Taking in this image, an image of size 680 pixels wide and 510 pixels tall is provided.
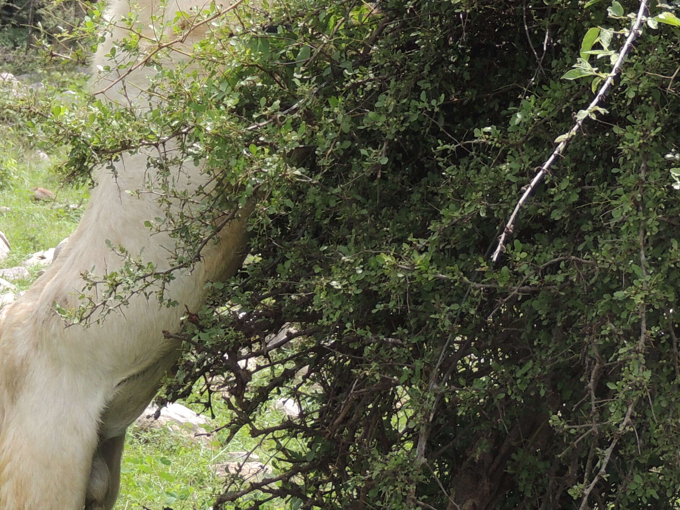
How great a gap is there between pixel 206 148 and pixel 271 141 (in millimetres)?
154

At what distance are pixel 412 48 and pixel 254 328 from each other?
2.96 ft

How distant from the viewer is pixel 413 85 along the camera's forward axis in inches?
111

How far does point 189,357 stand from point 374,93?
2.92 feet

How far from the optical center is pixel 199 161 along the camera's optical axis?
3.06 meters

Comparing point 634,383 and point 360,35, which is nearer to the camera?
point 634,383

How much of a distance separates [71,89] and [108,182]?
1.27ft

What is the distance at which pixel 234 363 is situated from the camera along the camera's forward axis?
3.35 metres

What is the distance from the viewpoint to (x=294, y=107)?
2764mm

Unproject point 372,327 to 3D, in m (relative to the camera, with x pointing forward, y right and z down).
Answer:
(3.03, 0.08, 0.18)

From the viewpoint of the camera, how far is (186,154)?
9.81 ft

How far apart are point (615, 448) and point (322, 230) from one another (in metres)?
0.85

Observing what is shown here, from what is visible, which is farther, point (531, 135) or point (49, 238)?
point (49, 238)

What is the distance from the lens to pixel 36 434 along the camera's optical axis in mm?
3551

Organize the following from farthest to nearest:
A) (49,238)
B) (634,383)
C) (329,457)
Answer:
(49,238) > (329,457) > (634,383)

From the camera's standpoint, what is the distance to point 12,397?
3.69m

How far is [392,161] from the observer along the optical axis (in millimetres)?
3008

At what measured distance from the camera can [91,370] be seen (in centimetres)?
353

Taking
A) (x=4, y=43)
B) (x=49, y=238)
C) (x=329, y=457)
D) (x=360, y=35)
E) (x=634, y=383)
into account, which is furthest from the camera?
(x=4, y=43)

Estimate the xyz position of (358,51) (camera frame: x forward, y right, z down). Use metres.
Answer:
(2.79, 0.04, -0.47)

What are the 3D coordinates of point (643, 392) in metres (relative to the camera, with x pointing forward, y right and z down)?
(2.32, 0.55, 0.25)

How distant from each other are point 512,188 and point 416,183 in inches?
16.1
